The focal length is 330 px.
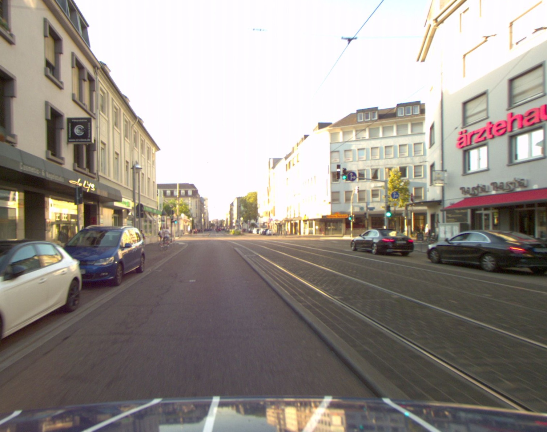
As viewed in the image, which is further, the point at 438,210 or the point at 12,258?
the point at 438,210

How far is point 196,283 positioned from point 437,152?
943 inches

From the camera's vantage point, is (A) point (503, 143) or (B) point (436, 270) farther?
(A) point (503, 143)

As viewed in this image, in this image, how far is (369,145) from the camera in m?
51.9

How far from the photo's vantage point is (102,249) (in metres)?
8.82

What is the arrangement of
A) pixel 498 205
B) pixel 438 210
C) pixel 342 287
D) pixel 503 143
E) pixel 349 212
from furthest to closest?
pixel 349 212
pixel 438 210
pixel 503 143
pixel 498 205
pixel 342 287

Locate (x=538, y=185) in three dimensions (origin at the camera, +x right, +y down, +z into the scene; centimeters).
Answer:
(1296, -145, 1938)

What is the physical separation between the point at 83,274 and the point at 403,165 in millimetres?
49315

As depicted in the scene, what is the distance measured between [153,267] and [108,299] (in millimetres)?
6743

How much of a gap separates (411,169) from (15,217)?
4937 centimetres

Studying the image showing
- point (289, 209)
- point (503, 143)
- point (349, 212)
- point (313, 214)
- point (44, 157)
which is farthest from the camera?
point (289, 209)

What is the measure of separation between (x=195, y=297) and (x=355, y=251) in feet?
50.8

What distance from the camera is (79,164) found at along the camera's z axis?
15.8 meters

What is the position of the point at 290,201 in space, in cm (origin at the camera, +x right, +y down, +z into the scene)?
(293, -296, 7328)

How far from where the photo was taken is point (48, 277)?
16.3ft

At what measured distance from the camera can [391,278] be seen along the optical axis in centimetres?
1072

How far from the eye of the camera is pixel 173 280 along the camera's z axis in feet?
35.1

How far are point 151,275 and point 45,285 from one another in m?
7.21

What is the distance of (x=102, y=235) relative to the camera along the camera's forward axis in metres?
9.32

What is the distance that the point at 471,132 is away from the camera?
77.9 ft

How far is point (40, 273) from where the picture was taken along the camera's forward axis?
4.74 m

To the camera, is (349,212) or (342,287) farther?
(349,212)

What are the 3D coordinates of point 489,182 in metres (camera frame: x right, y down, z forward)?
(12.36, -1.90, 22.25)
